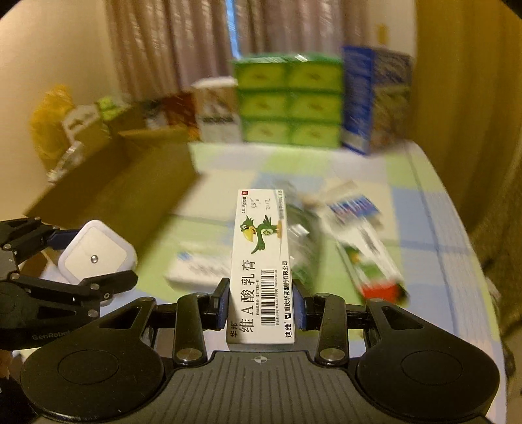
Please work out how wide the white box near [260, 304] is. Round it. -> 3 centimetres
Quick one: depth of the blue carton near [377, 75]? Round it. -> 43 centimetres
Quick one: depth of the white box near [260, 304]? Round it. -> 12 centimetres
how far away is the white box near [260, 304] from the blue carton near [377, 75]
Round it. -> 55 centimetres
